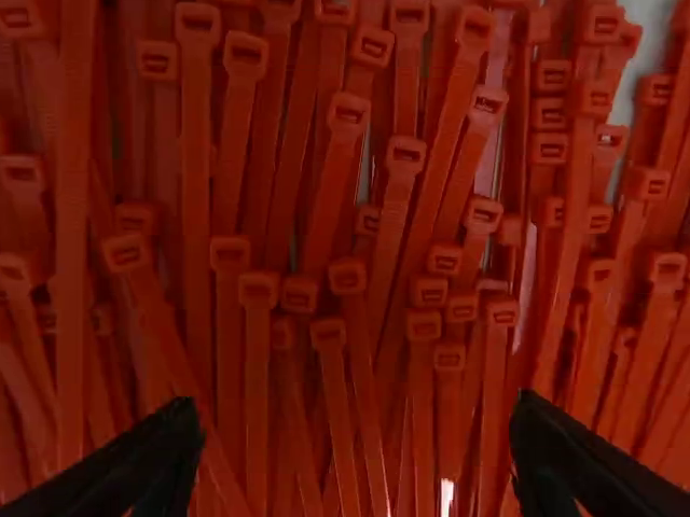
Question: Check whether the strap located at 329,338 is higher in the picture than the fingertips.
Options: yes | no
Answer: yes

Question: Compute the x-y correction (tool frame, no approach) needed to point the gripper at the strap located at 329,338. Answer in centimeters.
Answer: left by 0.7 cm, then up by 0.5 cm

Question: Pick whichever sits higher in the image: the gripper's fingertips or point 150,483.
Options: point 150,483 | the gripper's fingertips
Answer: the gripper's fingertips

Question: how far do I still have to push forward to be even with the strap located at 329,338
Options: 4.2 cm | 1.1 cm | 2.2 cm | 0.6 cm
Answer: 2.2 cm

